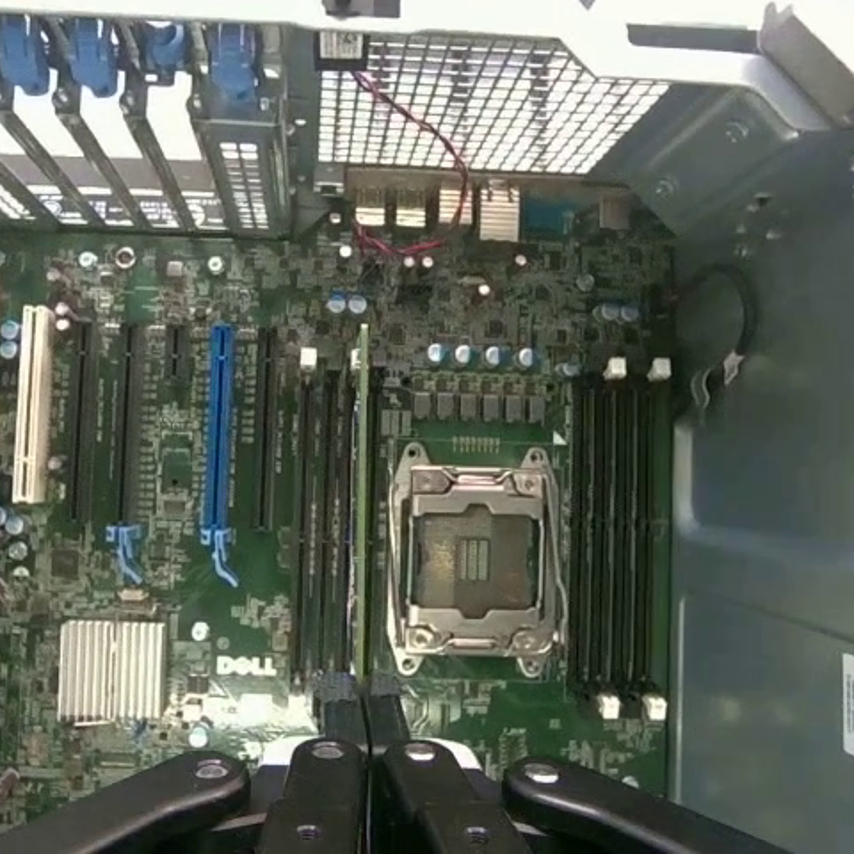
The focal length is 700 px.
Say how far the motherboard at (57, 570) is from the CPU socket at (475, 563).
1: 276 millimetres
2: 187 millimetres
3: 86 millimetres
4: 127 millimetres
2
How broad is the ribbed silver heatsink?
1: 45 millimetres
2: 23 millimetres
3: 6 millimetres
4: 11 millimetres
1
Tell me how far into the scene the motherboard sits, measured from the camera.
1: 151 millimetres
2: 73 millimetres
3: 35 millimetres
4: 311 millimetres
4
